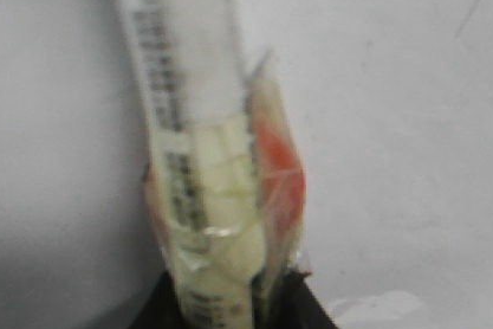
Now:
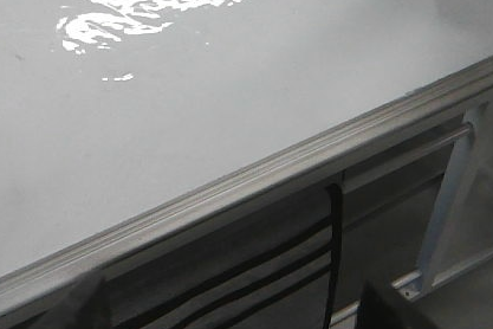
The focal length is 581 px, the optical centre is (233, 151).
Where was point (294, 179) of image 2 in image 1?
out of view
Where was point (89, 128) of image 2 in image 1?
out of view
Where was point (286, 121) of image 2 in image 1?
out of view
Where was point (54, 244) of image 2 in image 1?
out of view
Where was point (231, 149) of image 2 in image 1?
out of view
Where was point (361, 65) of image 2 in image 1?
out of view
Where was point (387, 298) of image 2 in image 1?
on the gripper
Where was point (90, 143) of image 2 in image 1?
out of view
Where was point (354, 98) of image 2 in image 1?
out of view
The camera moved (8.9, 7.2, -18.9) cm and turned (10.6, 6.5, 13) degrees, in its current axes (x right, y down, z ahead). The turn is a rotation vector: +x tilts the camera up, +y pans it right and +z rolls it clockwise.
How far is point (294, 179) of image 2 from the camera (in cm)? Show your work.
Same point in image 1: out of view, so can't triangulate
Depth by eye: about 36.0 cm
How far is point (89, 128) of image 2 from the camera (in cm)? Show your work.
Same point in image 1: out of view, so can't triangulate
Depth by eye: about 31.1 cm
